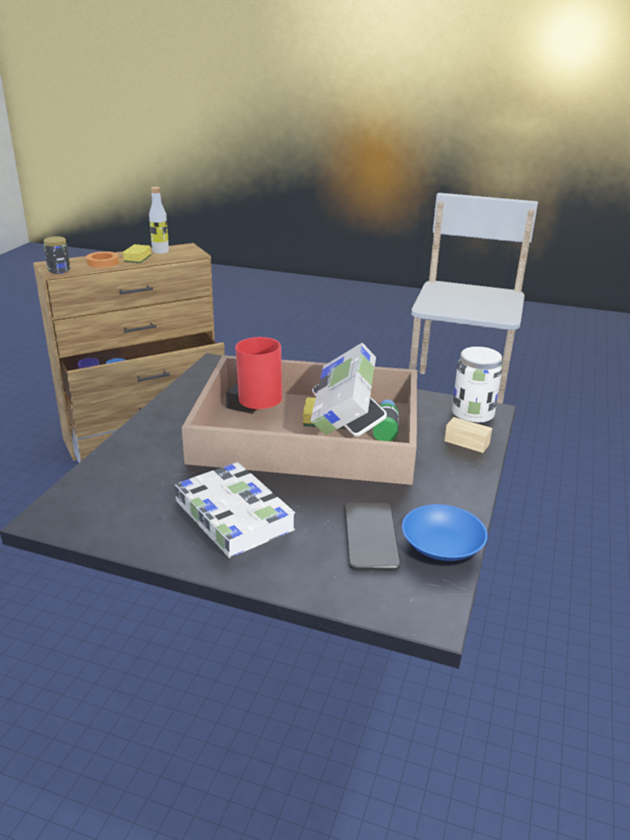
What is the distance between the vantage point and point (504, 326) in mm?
2914

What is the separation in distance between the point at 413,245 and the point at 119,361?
239.5cm

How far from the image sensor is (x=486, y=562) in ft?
7.703

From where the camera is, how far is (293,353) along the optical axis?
3716mm

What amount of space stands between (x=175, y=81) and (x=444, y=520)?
4104 mm

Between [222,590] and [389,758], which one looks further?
[389,758]

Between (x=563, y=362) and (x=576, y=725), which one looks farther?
(x=563, y=362)

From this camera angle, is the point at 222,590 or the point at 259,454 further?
the point at 259,454

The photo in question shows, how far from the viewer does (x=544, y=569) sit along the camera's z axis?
232.4 centimetres

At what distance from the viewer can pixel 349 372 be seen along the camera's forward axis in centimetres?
130.7

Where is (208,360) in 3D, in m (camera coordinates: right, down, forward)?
(-0.242, -0.135, 1.664)

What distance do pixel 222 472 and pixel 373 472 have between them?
256mm

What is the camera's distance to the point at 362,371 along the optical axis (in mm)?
1307

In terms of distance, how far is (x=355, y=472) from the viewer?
1253 mm

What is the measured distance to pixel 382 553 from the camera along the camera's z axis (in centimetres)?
108.0

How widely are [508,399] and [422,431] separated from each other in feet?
6.675

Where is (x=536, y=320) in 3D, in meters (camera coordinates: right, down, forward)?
(1.267, -0.571, 4.188)
